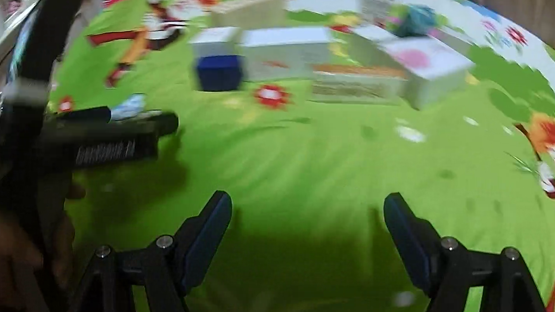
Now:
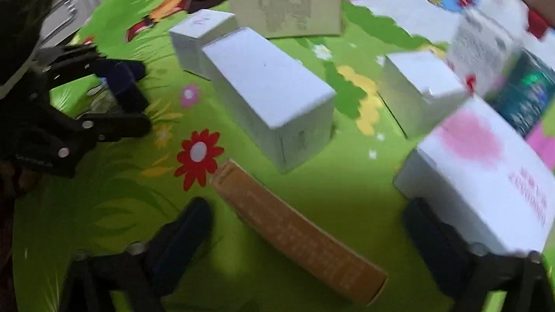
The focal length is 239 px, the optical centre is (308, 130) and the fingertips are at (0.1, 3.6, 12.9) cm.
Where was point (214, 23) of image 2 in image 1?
[226, 32]
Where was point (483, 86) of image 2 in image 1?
[387, 20]
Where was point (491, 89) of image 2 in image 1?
[396, 23]
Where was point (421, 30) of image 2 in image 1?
[327, 10]
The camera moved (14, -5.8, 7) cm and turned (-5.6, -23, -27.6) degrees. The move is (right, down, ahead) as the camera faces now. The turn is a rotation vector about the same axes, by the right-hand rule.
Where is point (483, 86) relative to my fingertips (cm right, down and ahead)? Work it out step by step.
Match in image 1: (387, 20)
Lens distortion: too large to triangulate
Depth ≈ 11.3 cm
Right of the camera ≈ 10.4 cm
Down from the camera ≈ -2.6 cm
Offset = (right, down, depth) − fingertips = (10.4, -2.6, 11.3) − (0.1, 3.6, 12.9) = (10.3, -6.2, -1.6) cm
Would closing now pinch that exact spot? no
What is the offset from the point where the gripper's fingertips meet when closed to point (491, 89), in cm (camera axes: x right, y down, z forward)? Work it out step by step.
Match in image 1: (396, 23)
Lens distortion: large, but it mostly cancels out here
With the camera's turn undone = (396, 23) rotated by (5.6, 23, 27.6) degrees = (609, 55)
Parallax in x = 609 − 491 = 118 px
Pixels from centre = 609 − 308 = 301 px
Depth = (focal length × move right − pixels from centre × move ahead) / parallax = (239 × 14 − 301 × 7) / 118 = (3346 − 2107) / 118 = 1239 / 118 = 10.5 cm
Right of the camera ≈ 10.4 cm
Down from the camera ≈ -2.3 cm
Offset = (right, down, depth) − fingertips = (10.4, -2.3, 10.5) − (0.1, 3.6, 12.9) = (10.3, -5.9, -2.4) cm
Would closing now pinch that exact spot? no
